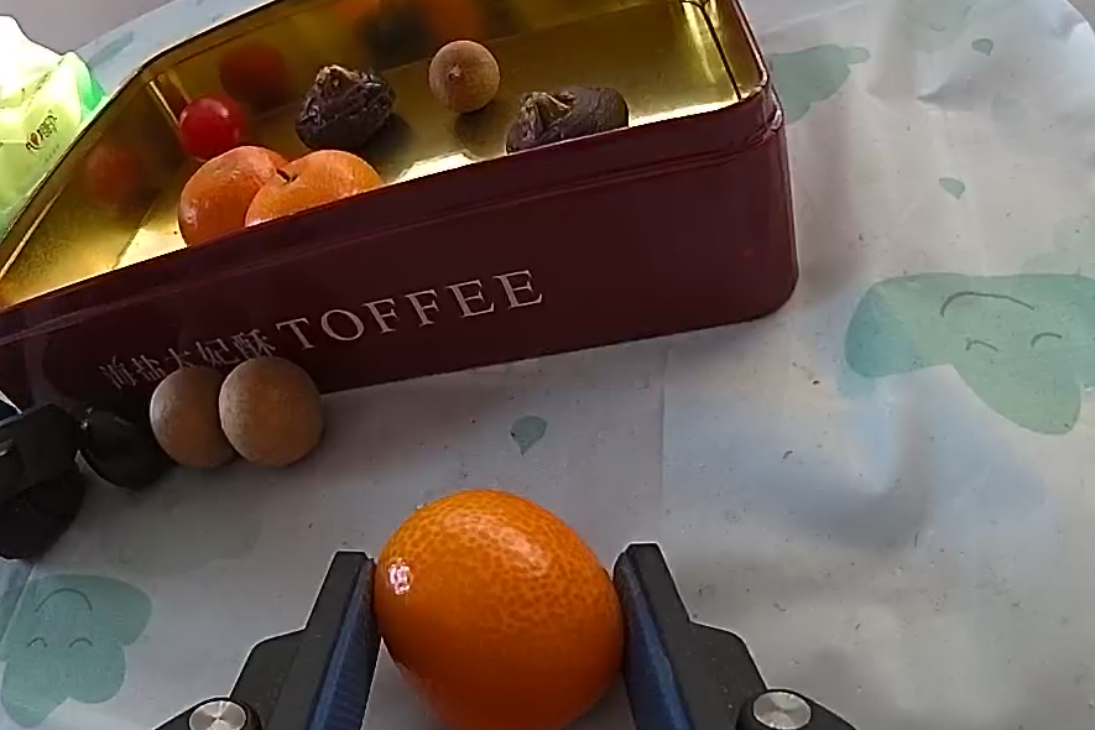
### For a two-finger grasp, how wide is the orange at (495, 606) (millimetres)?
Probably around 32 millimeters.

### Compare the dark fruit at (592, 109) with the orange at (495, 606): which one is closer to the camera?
The orange is nearer the lens.

